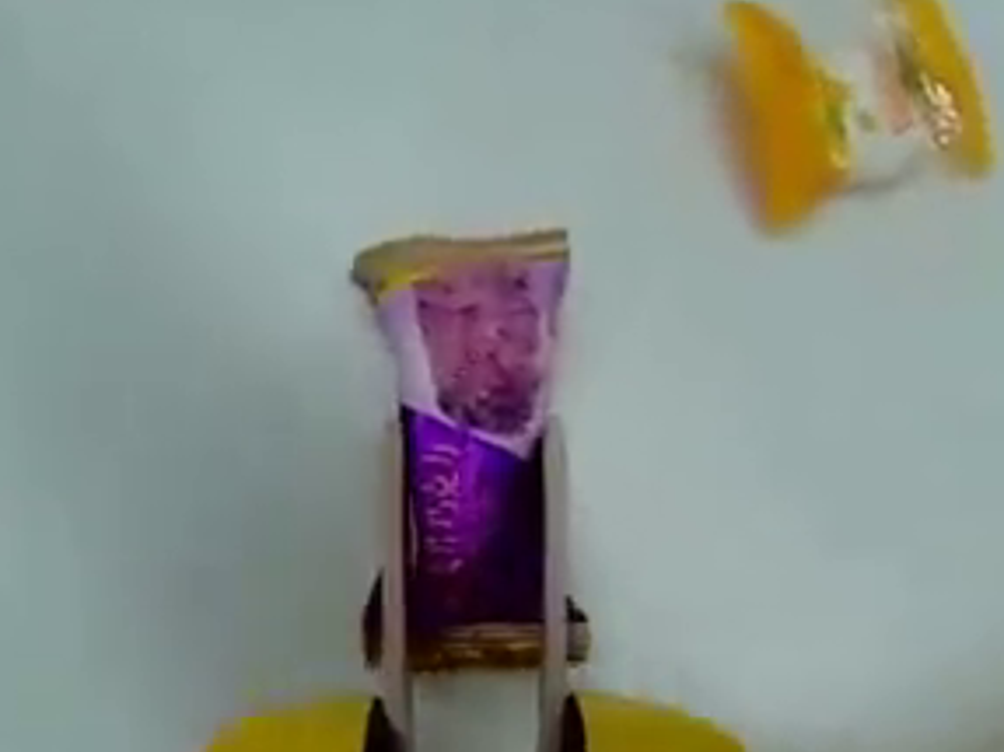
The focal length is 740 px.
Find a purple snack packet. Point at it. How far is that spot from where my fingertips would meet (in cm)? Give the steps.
Where the fingertips would meet: at (537, 653), depth ≈ 12.8 cm
Purple snack packet: at (470, 306), depth ≈ 13.7 cm
Forward = object depth − fingertip depth = 13.7 − 12.8 = 0.9 cm
Right of the fingertips ≈ -1.2 cm
Down from the fingertips ≈ -6.4 cm
Straight-line distance = √(forward² + right² + down²) = √(0.9² + (-1.2)² + (-6.4)²) = 6.6 cm
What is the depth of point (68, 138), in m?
0.171
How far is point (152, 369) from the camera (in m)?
0.155
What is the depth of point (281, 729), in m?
0.087
